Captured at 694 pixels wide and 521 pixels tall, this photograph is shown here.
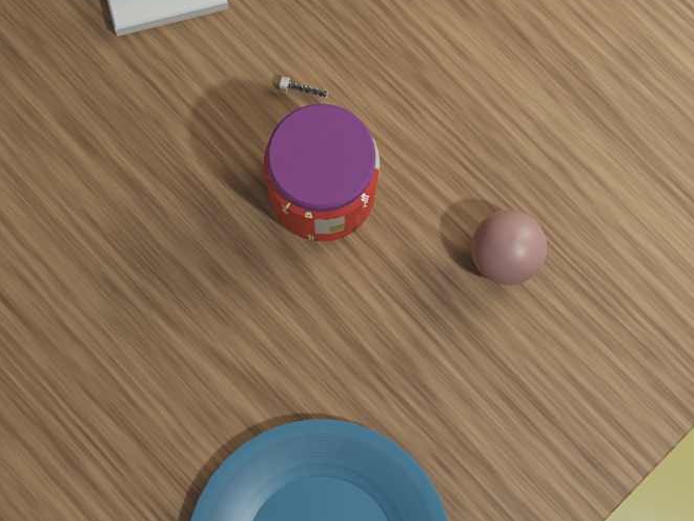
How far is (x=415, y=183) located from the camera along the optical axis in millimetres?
861

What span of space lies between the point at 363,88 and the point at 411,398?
249 mm

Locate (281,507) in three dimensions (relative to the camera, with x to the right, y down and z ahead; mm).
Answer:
(-48, 182, 807)

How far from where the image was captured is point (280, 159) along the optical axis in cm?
76.1

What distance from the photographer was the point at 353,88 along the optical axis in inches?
34.51

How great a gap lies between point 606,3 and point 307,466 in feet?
1.459

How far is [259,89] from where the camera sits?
875 mm

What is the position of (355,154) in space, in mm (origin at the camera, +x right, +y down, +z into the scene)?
(6, -74, 762)

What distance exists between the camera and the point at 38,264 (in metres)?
0.845

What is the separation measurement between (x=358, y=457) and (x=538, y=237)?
210mm

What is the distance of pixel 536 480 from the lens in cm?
81.7

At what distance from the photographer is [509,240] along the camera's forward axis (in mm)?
795

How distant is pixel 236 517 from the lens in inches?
31.50

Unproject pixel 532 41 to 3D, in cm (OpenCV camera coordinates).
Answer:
(15.1, -17.8, 88.7)

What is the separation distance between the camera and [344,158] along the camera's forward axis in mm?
761

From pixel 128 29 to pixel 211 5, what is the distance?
0.226 ft
